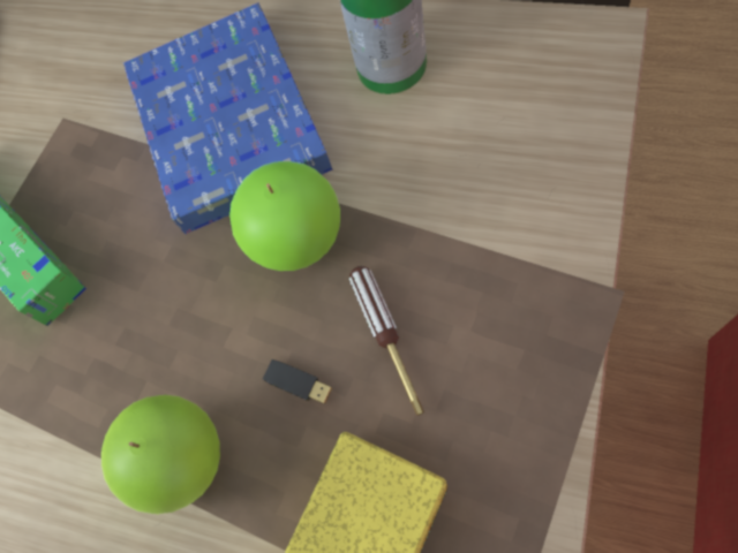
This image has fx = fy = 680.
Question: is the screwdriver near (382, 324) more distant from the lens than the box near (220, 114)
Answer yes or no.
Answer: no

Question: is the plug near (295, 381) more distant from the lens than the spot at (709, 371)
Answer yes or no.
Answer: no

Question: is the spot at (209, 154) more distant from the lens than the spot at (96, 19)
Answer yes or no.
Answer: no

Question: is the spot at (298, 164) more distant from the lens than the spot at (684, 328)
Answer yes or no.
Answer: no

Question: Let me know whether the spot at (102, 494) is farther from the camera than 1 m. Answer yes or no.
Answer: no

Question: Compute the norm of the vector from the box near (220, 114) to the screwdriver near (382, 324).
Answer: 0.223 m

Question: i need the depth for the spot at (149, 552)
Answer: 0.457 m

